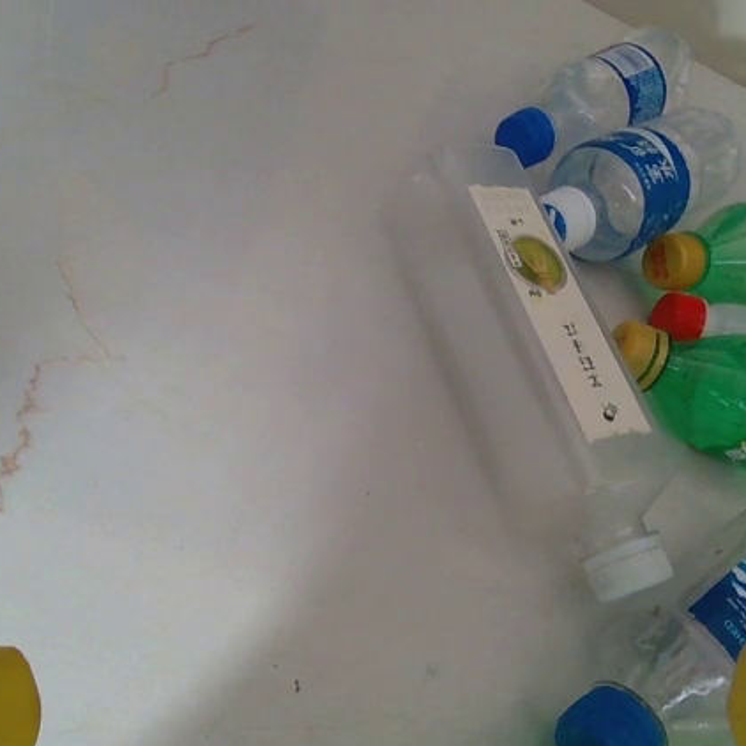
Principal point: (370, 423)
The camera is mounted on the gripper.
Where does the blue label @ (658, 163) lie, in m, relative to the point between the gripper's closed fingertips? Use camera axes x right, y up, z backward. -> 0.144, 0.166, -0.255
